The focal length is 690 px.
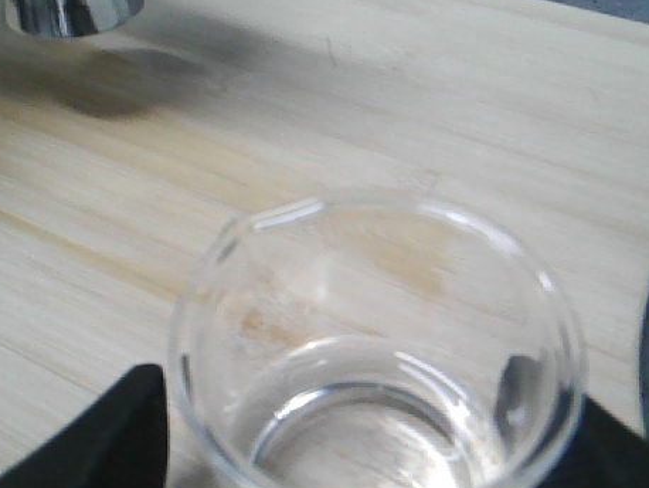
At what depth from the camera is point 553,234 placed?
0.176 m

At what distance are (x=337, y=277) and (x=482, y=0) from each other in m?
0.159

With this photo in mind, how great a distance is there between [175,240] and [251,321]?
3.5 centimetres

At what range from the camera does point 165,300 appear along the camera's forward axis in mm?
159

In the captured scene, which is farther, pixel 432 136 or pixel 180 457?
pixel 432 136

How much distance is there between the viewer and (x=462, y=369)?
0.475 feet

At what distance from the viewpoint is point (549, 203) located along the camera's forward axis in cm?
18.4

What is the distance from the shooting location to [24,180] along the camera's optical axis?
0.192m

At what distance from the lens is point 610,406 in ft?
0.460

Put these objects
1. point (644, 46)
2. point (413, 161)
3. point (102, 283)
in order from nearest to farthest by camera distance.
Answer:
point (102, 283)
point (413, 161)
point (644, 46)

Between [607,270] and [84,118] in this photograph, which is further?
[84,118]

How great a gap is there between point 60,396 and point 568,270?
117 millimetres

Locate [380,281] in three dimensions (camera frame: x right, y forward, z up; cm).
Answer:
(1.3, 16.2, -0.9)

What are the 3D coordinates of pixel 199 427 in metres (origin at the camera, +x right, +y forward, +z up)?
(-0.023, 0.131, -0.034)

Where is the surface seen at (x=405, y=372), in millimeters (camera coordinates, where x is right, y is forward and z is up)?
(17, 144, -26)

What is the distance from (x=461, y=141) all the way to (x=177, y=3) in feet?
0.415

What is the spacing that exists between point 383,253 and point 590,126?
8.7 cm

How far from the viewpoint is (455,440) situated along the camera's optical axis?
13.4 cm

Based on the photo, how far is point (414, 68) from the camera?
9.12 inches

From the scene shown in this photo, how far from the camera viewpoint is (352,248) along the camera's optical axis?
6.64 inches

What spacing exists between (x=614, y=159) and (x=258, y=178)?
0.103 metres

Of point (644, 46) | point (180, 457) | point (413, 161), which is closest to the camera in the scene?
point (180, 457)
